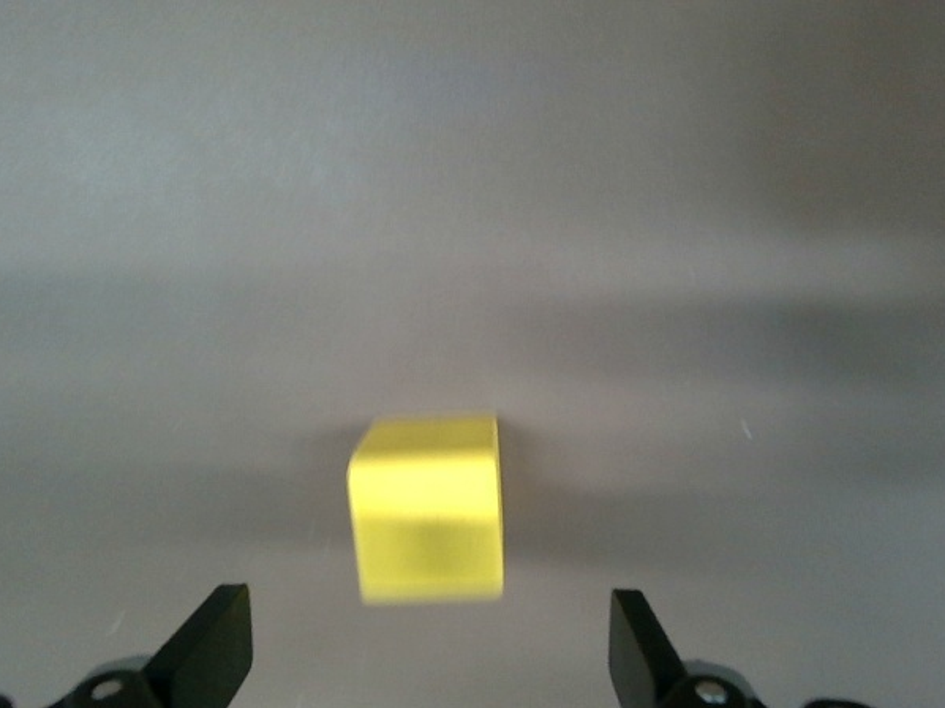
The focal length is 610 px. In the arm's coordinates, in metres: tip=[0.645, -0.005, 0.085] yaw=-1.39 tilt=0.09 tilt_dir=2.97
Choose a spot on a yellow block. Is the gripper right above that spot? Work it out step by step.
Yellow block: pixel (425, 508)
Spot straight below the gripper: (446, 535)
Error right in the picture ~ -0.006 m
Error up in the picture ~ 0.009 m
Picture right, in the arm's axes = (cos(yaw), sin(yaw)) = (cos(-1.39), sin(-1.39)) = (0.180, -0.984)
Picture up, in the arm's axes = (-sin(yaw), cos(yaw)) = (0.984, 0.180)
Move = error right * picture right + error up * picture up = -0.006 * (0.180, -0.984) + 0.009 * (0.984, 0.180) = (0.008, 0.008) m
New position = tip + move = (0.645, -0.005) + (0.008, 0.008) = (0.653, 0.003) m
Distance to move = sqrt(0.008**2 + 0.008**2) = 0.011 m
Lined up (within 0.02 m)? 0.011 < 0.02, so yes
